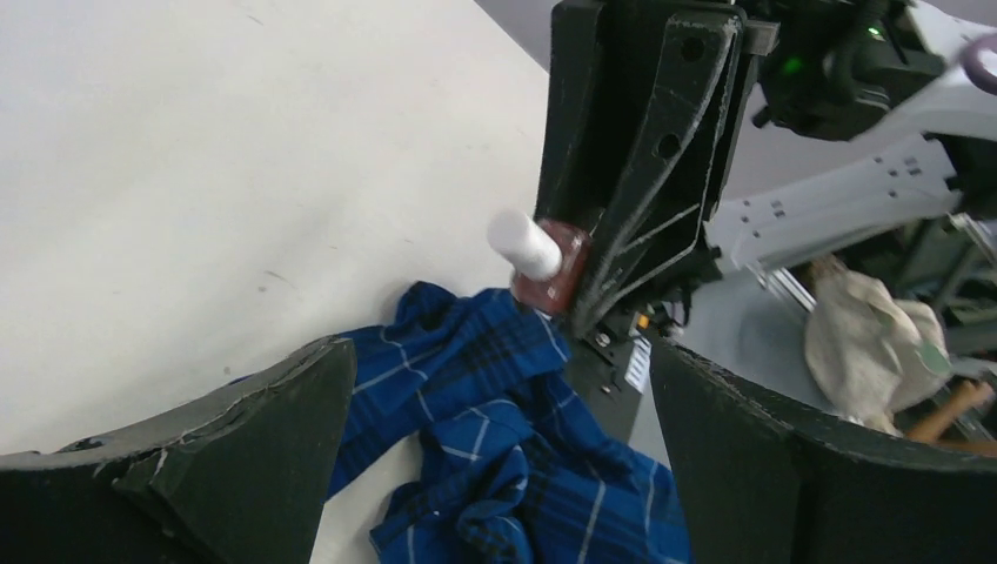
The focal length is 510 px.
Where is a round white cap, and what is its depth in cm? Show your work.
Pixel: (521, 241)
Edges: (510, 261), (541, 228)
Size in pixels = sqrt((541 - 510)^2 + (261 - 228)^2) = 45 px
Physical size ≈ 1.5 cm
Depth = focal length * physical size / size in pixels = 510 * 1.5 / 45 = 17.0 cm
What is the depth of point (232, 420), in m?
0.086
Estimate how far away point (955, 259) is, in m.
2.116
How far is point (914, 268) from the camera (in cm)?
237.1
